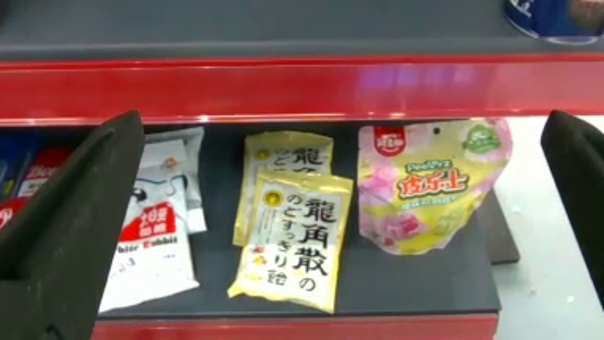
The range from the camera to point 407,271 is 70.8 cm.
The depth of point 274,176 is 74.3 cm.
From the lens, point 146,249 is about 67.9 cm away.
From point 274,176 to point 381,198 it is 17.4 cm.
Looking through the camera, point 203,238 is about 72.2 cm away.
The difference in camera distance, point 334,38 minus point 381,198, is -32.2 cm.
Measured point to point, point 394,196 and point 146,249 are 32.4 cm apart.
